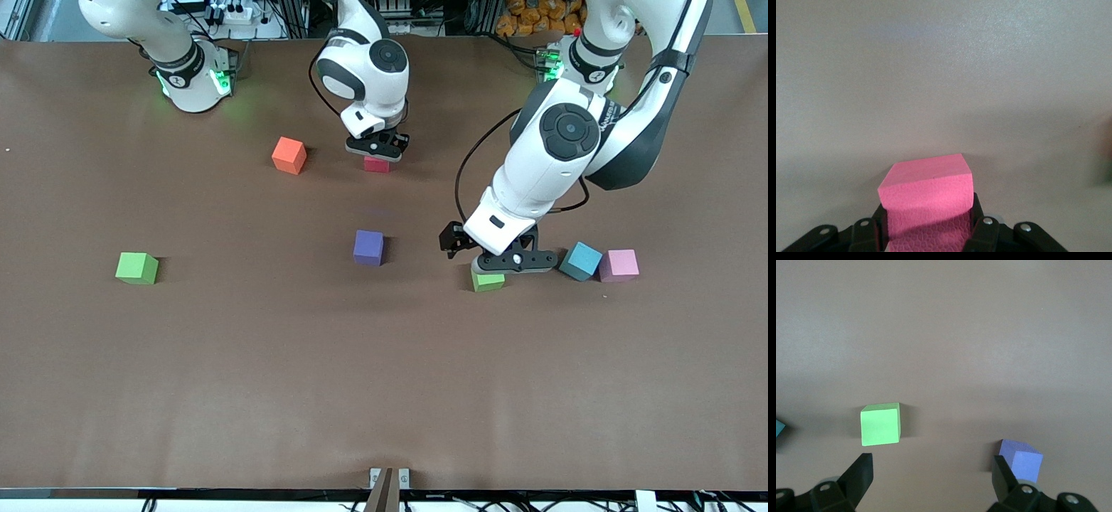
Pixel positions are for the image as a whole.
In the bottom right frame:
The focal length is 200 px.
- distance, fingertips to the blue block at (x=779, y=430): 0.342 m
- the purple block at (x=1023, y=461) lateral offset from jaws: 0.157 m right
- the purple block at (x=1023, y=461) along-axis offset from the gripper tips: 0.211 m
